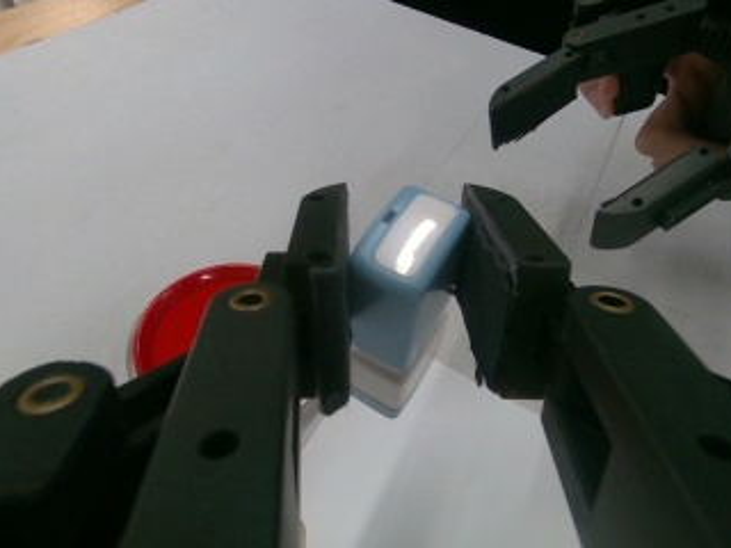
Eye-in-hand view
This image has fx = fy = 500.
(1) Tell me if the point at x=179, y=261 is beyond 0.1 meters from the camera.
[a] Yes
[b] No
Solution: a
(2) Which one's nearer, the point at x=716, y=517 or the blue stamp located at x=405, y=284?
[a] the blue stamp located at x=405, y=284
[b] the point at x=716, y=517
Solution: b
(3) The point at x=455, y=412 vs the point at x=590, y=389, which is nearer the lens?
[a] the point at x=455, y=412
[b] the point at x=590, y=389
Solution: b
